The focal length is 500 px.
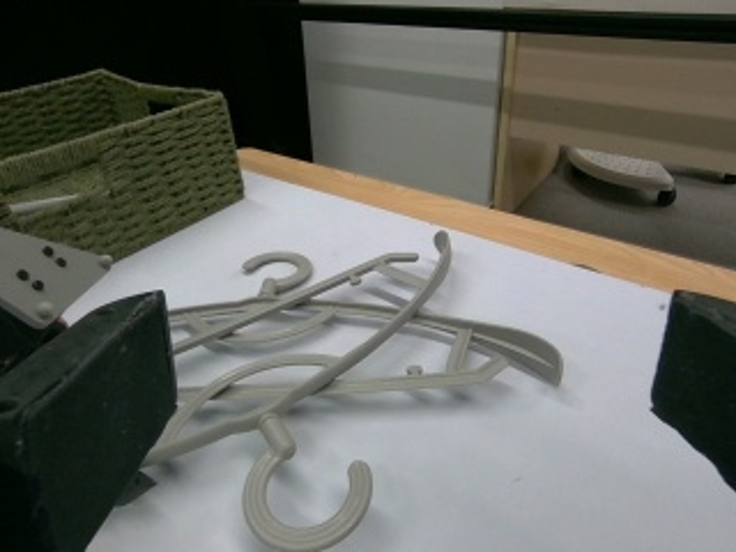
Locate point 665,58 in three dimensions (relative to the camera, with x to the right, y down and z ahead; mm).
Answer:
(708, -518, 1181)

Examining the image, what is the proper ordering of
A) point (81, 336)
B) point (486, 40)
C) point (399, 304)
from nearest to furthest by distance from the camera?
1. point (81, 336)
2. point (399, 304)
3. point (486, 40)

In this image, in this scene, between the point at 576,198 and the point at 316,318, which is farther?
the point at 576,198

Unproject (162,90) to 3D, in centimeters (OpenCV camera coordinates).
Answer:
(-24.2, -21.8, 58.4)

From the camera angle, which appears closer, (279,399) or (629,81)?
(279,399)

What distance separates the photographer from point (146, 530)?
0.259 metres

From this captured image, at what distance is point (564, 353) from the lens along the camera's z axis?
1.145 feet

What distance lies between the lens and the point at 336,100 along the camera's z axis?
171.6 centimetres

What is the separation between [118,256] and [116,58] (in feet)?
3.157

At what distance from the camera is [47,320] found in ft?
0.685

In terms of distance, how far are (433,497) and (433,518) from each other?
1.2 centimetres

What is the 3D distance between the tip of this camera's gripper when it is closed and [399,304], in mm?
293

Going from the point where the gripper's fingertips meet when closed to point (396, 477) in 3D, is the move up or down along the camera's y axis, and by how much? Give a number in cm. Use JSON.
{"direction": "down", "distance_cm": 10.5}

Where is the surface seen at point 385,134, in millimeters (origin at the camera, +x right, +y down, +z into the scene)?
(58, -477, 1686)

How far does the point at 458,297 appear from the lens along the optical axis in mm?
407

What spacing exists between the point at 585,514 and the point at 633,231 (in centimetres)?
154.5

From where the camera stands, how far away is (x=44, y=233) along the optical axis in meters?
0.422

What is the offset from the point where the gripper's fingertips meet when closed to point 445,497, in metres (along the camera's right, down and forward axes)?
(0.032, 0.112, 0.153)

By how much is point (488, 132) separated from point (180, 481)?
4.653 feet

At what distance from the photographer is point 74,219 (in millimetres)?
438

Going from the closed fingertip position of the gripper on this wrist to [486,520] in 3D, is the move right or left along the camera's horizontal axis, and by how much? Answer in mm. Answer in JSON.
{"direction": "right", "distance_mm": 52}

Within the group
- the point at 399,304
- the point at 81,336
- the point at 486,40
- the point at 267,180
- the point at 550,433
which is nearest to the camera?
the point at 81,336

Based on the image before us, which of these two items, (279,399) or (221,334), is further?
(221,334)

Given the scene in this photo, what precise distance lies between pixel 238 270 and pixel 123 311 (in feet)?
1.283

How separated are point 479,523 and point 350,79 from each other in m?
1.602

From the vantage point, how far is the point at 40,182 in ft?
1.337

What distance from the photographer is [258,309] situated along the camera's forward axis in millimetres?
394
